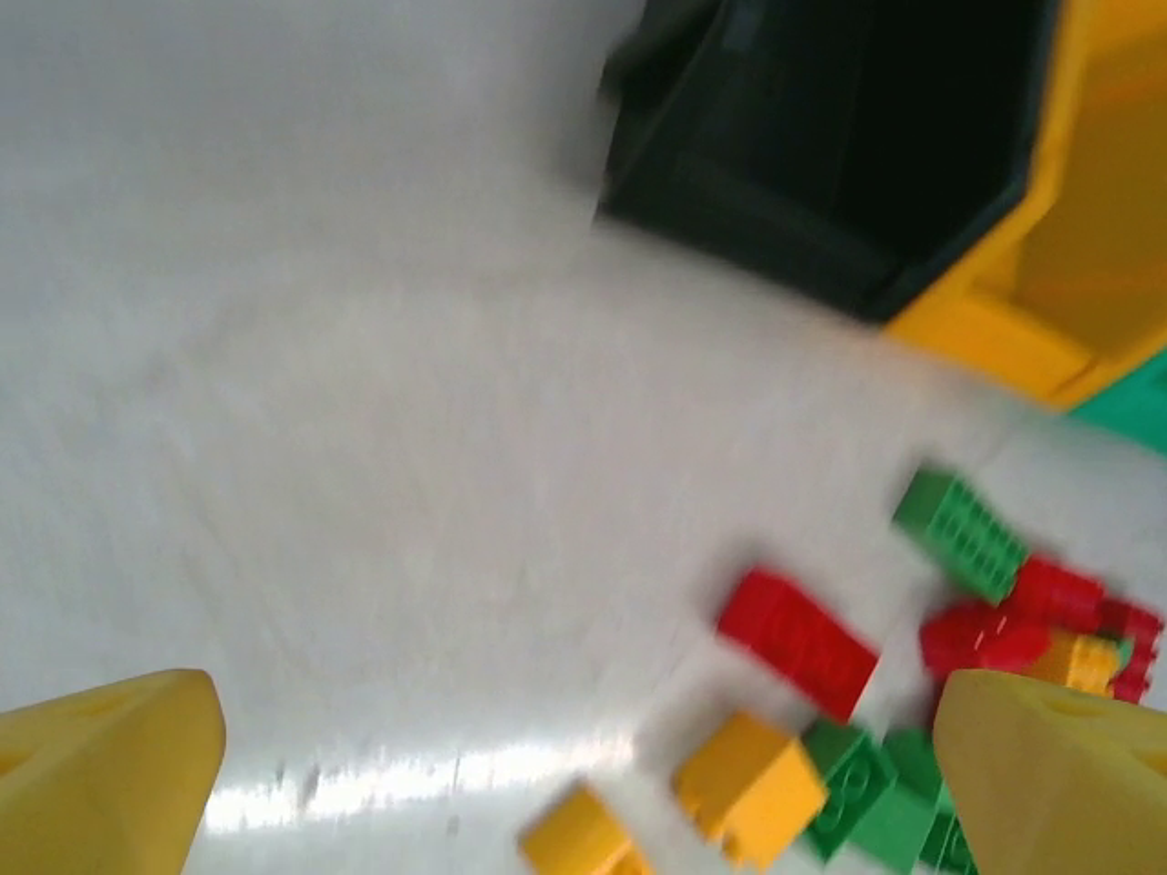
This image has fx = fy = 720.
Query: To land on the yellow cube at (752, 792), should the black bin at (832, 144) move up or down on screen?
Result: Down
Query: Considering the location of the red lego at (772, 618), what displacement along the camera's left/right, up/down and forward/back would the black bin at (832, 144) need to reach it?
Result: Left: 3.1cm, then down: 18.4cm, then back: 2.3cm
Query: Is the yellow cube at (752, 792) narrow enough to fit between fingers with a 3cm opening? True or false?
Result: False
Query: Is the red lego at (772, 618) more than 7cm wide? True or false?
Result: False
